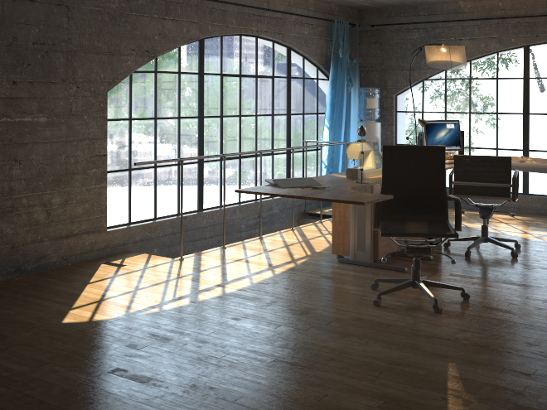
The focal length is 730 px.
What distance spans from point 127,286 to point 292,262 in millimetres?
1412

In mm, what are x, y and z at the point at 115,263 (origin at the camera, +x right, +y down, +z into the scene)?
(-1270, 463, 6050)

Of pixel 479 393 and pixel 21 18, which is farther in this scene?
pixel 21 18

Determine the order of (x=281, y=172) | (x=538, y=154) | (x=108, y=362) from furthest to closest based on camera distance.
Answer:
1. (x=281, y=172)
2. (x=538, y=154)
3. (x=108, y=362)

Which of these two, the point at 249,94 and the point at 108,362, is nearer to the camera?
the point at 108,362

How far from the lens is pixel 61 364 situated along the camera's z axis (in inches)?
151

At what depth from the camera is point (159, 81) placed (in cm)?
3315

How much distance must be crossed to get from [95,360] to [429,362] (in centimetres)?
170

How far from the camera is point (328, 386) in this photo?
3.56 meters

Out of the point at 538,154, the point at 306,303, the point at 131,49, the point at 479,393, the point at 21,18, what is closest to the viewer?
the point at 479,393

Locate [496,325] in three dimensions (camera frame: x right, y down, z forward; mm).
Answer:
(1325, 704, 4457)

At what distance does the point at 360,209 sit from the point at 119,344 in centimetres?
244

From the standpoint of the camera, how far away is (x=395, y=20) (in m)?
9.15

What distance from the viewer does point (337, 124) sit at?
883cm

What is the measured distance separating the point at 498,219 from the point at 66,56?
496cm

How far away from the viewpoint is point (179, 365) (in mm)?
3823

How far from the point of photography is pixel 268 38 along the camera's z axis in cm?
794

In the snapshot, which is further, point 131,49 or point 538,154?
point 538,154

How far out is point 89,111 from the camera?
5.97 metres

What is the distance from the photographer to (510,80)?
2285 cm

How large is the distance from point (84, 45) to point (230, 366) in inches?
126

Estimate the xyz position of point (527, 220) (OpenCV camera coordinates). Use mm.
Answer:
(2790, 170, 8086)

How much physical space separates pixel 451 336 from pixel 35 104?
3.44 metres
